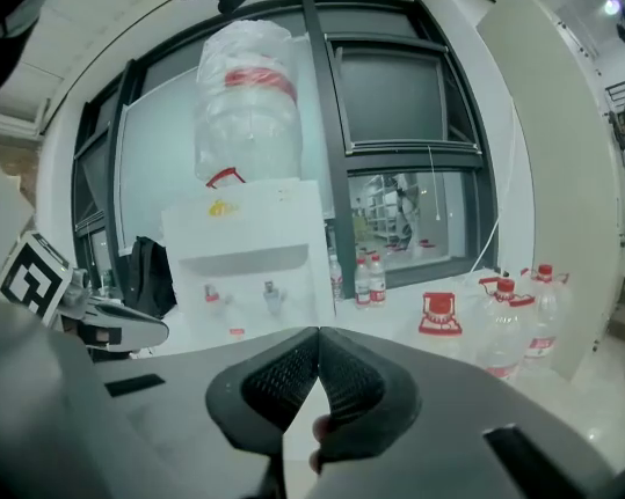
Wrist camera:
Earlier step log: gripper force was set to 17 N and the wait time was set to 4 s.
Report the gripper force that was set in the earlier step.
17 N
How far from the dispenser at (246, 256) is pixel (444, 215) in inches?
around 53.3 inches
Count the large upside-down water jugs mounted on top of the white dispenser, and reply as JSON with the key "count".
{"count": 1}
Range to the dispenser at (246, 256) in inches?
around 11.1 inches
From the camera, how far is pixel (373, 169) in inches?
around 31.2 inches
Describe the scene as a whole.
A gripper with dark, textured fingertips points toward a white water dispenser set in front of dark-framed windows. Clear bottles with red caps stand on the white surface to the right, and a black-and-white square marker is visible at the left edge.
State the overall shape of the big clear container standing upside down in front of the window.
Roughly cylindrical
